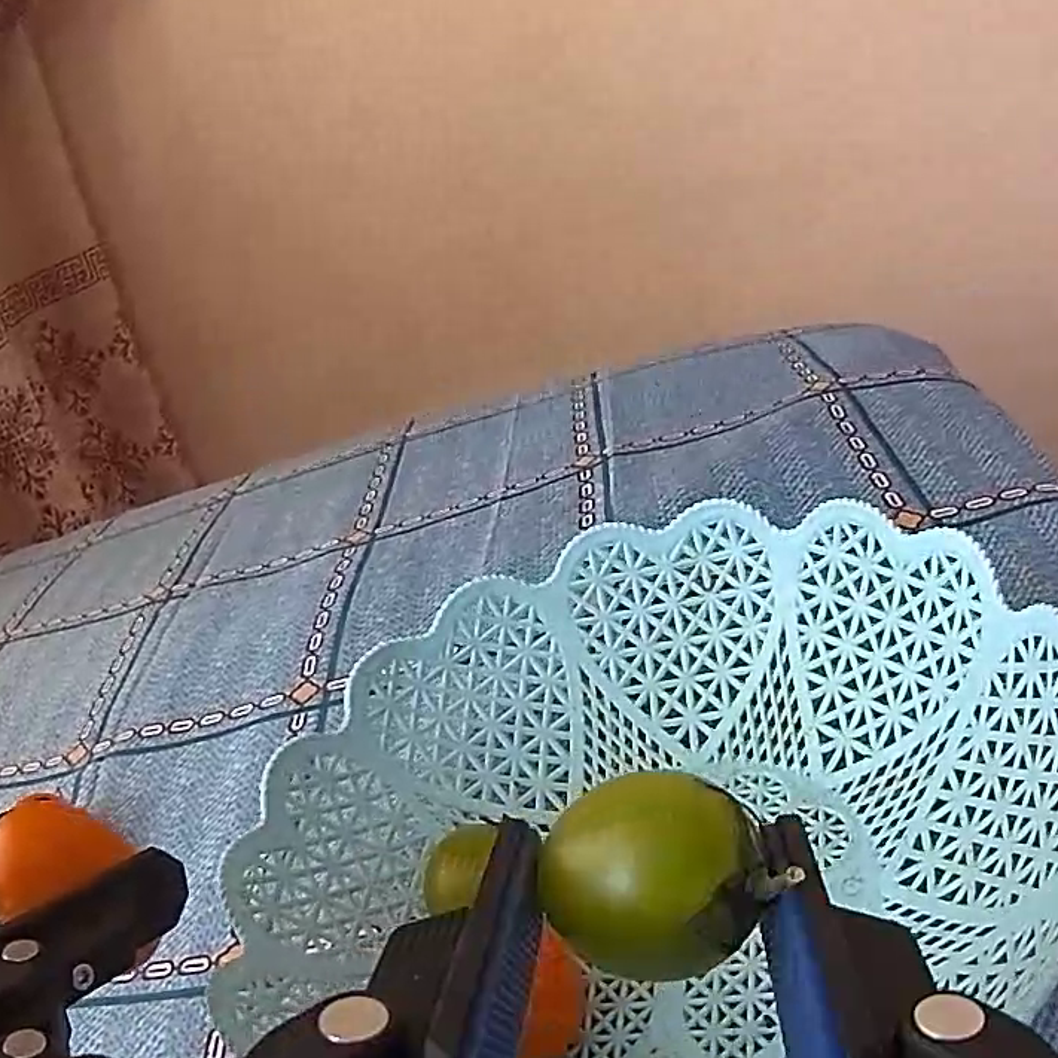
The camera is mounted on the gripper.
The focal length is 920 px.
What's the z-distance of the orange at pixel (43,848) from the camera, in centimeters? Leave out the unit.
15.4
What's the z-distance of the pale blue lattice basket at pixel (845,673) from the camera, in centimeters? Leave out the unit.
26.0
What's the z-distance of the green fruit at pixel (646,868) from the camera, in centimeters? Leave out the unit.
10.8
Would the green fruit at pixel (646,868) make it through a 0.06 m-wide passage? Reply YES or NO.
YES
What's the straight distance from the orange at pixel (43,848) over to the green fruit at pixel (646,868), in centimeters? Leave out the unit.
13.4
